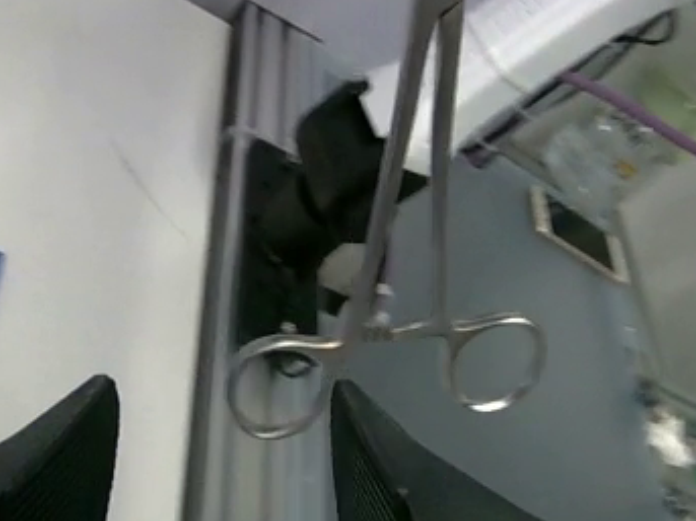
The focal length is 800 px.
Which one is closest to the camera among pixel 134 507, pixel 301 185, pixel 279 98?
pixel 134 507

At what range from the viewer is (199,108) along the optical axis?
25.89 inches

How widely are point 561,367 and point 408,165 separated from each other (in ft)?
1.228

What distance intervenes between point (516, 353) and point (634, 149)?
345mm

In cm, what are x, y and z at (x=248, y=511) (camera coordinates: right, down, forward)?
(-6.2, 15.6, 48.1)

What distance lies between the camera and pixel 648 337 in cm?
93.7

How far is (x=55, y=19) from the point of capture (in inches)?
23.68

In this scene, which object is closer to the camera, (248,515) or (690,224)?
(248,515)

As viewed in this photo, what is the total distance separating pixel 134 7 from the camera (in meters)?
0.671

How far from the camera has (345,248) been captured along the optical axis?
594 mm

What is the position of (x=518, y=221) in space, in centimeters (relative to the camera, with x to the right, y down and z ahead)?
(18.2, -4.1, 89.4)

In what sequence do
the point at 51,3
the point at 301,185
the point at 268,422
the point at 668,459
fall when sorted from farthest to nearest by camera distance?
the point at 668,459, the point at 51,3, the point at 301,185, the point at 268,422

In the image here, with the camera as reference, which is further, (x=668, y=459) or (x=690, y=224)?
(x=690, y=224)

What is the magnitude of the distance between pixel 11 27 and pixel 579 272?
0.644 m

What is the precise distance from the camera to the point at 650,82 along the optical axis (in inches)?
36.65

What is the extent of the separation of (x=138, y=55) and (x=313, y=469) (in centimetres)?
35.9

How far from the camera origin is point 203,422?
19.44 inches

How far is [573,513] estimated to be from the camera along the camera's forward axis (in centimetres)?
68.8

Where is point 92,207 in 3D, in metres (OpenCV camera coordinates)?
(-0.175, -0.036, 0.529)

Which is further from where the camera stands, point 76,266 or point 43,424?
point 76,266

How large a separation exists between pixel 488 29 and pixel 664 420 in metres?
0.536

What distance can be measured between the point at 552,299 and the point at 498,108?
0.405m

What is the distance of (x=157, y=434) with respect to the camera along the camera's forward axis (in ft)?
1.540
